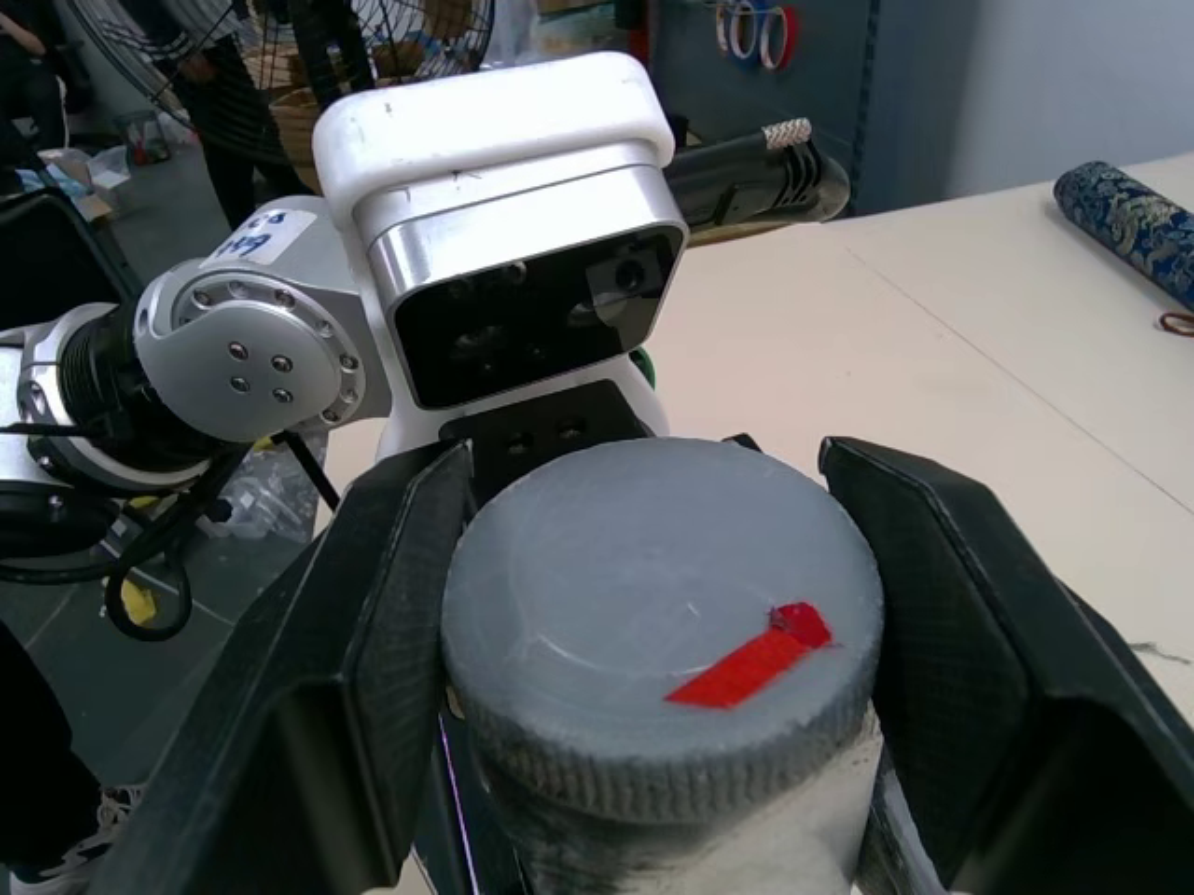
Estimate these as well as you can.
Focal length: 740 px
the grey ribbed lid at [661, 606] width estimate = 43 mm
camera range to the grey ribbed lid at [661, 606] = 73 mm
